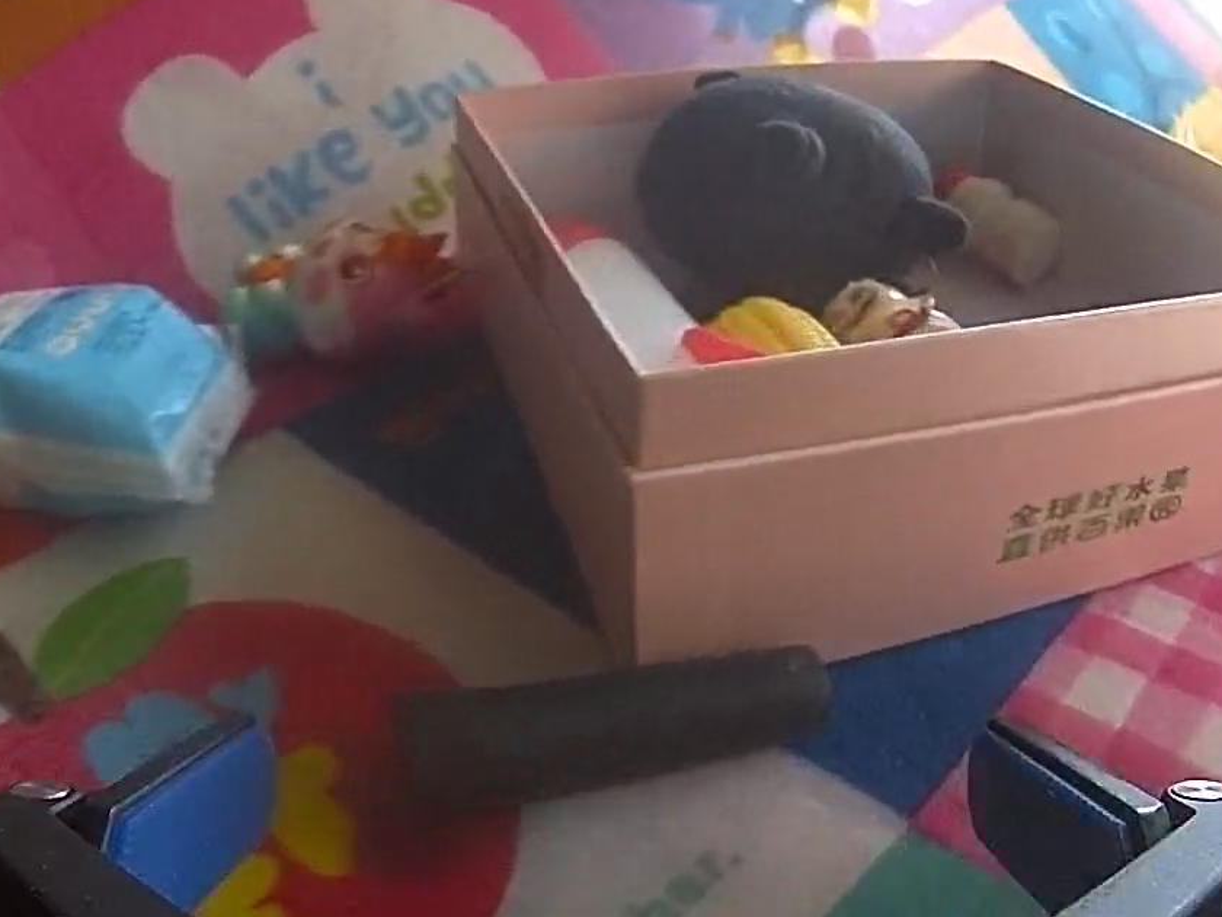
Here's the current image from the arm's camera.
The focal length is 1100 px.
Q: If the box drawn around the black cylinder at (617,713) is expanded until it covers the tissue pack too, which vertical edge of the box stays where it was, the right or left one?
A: Right
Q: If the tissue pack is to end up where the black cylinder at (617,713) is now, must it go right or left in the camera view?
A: Right
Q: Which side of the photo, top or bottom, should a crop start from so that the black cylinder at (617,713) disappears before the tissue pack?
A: Bottom
